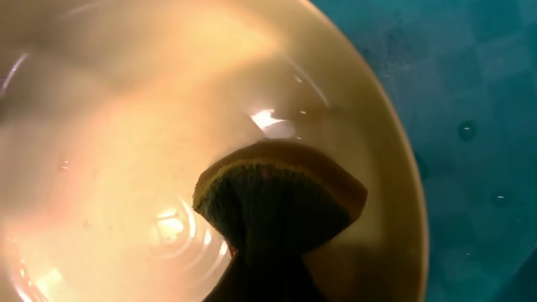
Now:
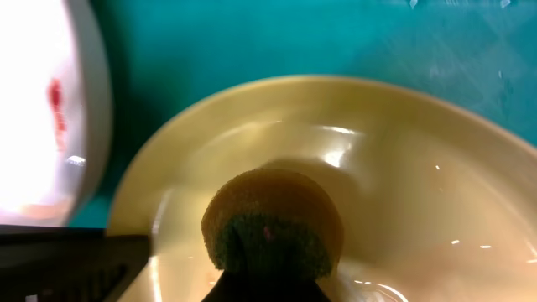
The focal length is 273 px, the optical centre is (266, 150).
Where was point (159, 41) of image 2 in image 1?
out of view
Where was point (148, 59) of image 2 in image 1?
out of view
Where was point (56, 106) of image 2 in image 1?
out of view
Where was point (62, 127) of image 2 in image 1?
out of view
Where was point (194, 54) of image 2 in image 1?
out of view
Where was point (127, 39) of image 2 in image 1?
out of view
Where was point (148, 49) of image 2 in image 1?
out of view
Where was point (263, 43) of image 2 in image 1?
out of view
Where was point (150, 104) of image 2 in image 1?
out of view
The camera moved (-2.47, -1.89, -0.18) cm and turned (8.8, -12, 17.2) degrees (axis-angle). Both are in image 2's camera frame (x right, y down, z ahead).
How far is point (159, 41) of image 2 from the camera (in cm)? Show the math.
Same point in image 1: out of view, so can't triangulate
Depth ≈ 12.6 cm
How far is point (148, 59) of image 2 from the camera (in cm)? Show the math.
Same point in image 1: out of view, so can't triangulate
Depth ≈ 12.9 cm
